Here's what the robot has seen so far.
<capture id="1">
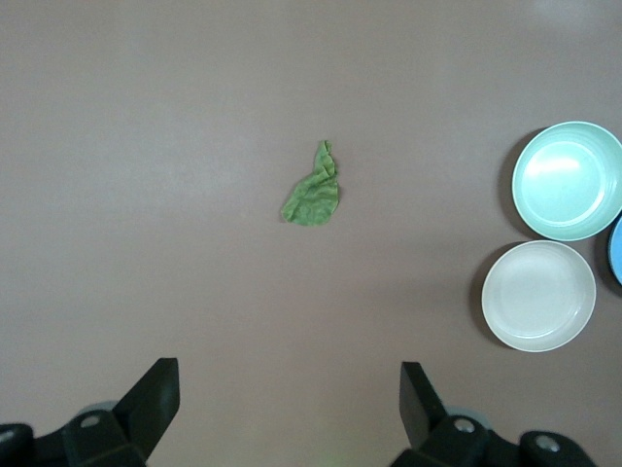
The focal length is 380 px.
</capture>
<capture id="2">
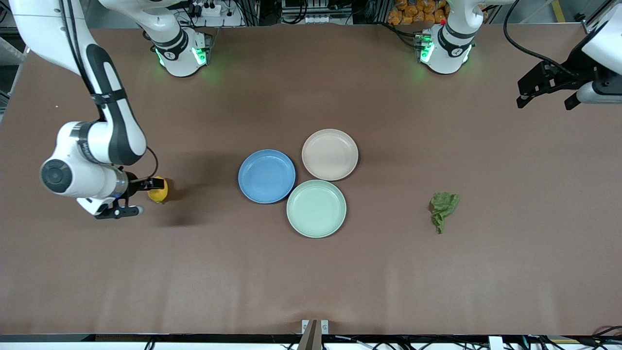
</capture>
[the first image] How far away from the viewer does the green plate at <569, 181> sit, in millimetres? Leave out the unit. 644
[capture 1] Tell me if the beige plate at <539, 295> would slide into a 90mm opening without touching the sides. no
